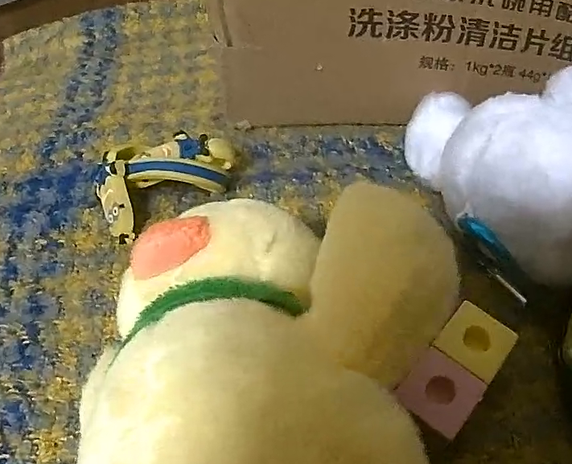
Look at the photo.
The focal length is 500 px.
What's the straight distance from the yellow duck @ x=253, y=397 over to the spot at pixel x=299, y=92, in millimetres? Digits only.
161
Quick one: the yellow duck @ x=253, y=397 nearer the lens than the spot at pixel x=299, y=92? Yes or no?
yes
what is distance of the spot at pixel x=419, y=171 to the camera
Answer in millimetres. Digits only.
188
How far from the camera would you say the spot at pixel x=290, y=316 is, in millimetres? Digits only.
95
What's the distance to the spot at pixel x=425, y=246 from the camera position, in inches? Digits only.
3.9
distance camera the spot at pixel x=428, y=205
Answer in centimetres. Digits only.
18.5
